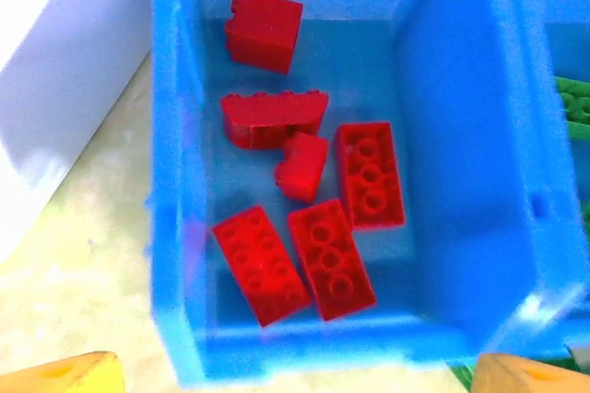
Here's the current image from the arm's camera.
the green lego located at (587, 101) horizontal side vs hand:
right
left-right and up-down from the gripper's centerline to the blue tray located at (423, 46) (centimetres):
right: 7, then up: 4
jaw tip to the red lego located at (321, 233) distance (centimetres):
15
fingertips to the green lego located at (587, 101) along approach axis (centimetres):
22
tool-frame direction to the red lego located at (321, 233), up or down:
down
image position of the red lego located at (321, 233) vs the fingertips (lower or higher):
higher
